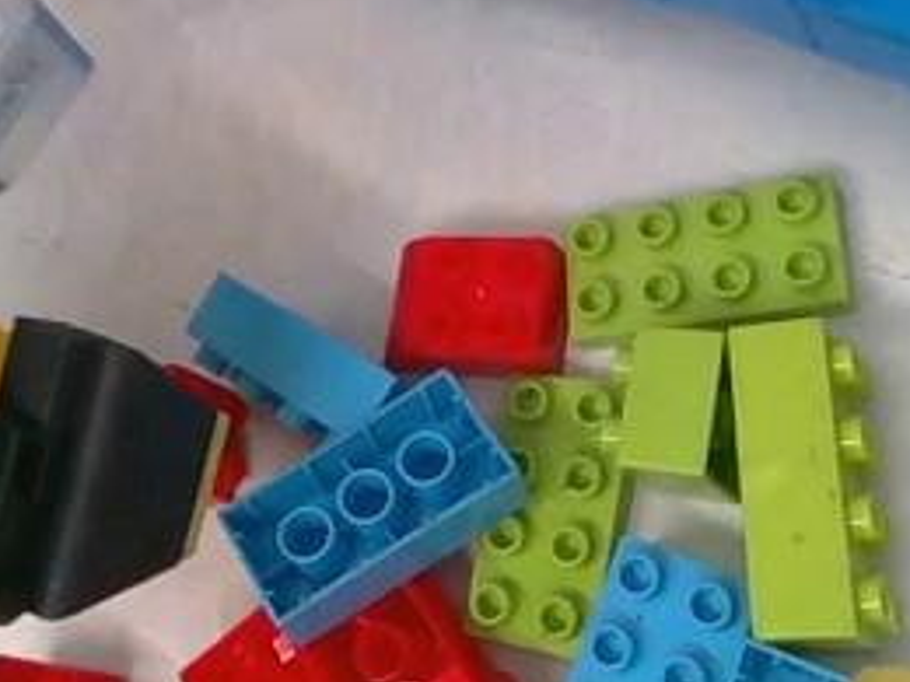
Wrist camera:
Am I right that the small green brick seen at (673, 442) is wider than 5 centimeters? no
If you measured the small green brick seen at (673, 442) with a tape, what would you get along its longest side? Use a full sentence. The estimated length of the small green brick seen at (673, 442) is 3.3 centimeters.
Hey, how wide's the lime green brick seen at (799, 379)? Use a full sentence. The lime green brick seen at (799, 379) is approximately 2.5 centimeters in width.
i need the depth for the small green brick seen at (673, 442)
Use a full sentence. The camera is separated from the small green brick seen at (673, 442) by 28.7 centimeters.
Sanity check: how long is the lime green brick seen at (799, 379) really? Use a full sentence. Measured end to end, the lime green brick seen at (799, 379) is approximately 6.4 centimeters.
